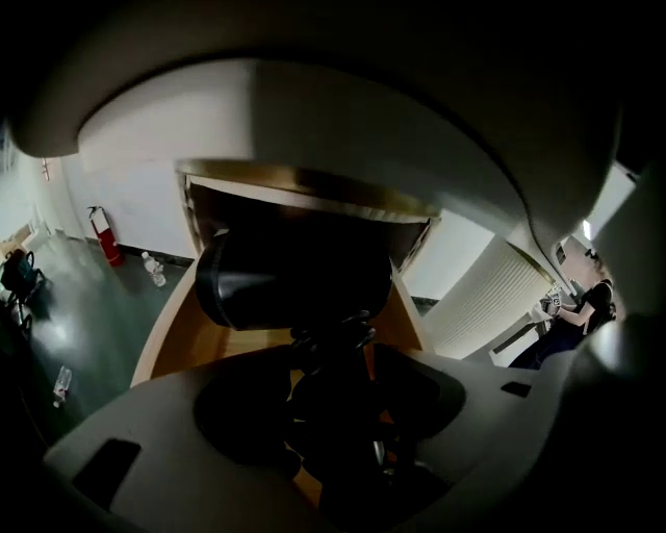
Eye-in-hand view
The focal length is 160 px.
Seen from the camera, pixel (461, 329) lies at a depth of 45 cm.
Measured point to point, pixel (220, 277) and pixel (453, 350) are 74 cm apart.
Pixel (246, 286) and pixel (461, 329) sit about 66 cm from each other.
